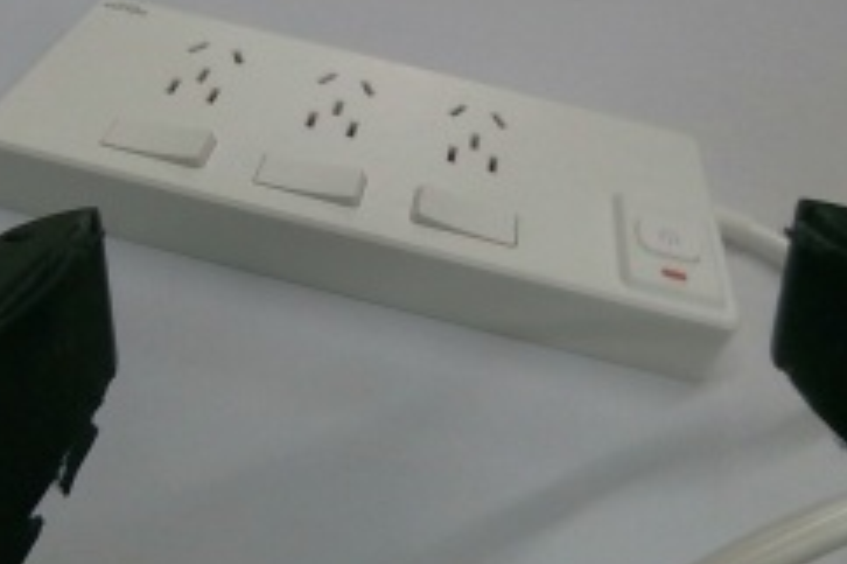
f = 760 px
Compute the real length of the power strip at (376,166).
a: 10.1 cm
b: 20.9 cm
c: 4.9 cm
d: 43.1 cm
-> b
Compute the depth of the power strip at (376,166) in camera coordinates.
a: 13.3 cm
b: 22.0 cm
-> b
